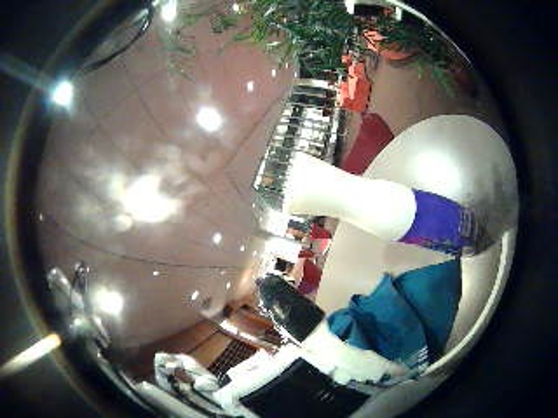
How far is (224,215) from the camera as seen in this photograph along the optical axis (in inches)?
136.24

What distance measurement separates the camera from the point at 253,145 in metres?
3.894

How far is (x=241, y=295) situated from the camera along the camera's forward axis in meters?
5.560

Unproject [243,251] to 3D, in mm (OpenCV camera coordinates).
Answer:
(-1377, 1871, 5066)

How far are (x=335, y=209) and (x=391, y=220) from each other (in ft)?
0.142

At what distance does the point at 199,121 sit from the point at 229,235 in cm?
321.2

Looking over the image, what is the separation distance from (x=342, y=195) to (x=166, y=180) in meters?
2.406

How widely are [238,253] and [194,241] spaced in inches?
92.10

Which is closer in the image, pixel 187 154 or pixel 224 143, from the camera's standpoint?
pixel 187 154

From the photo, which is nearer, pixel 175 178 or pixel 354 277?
pixel 354 277

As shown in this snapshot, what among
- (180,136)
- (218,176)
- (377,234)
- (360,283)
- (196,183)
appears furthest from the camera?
(218,176)

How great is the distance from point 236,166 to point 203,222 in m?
1.667

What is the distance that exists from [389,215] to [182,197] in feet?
8.831

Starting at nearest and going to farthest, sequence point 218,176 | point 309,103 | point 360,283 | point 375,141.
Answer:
point 360,283
point 375,141
point 218,176
point 309,103

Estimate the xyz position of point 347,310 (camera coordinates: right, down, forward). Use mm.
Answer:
(147, 222, 208)

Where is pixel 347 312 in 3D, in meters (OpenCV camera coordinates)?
(0.143, 0.220, 0.201)

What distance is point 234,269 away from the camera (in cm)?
472.6

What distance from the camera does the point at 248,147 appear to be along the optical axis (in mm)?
3656

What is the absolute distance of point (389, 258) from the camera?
0.234 meters

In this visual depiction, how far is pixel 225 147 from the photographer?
9.027 ft

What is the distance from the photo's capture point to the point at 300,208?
0.097 m

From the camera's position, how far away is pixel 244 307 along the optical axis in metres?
5.005

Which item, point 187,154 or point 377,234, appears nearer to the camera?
point 377,234
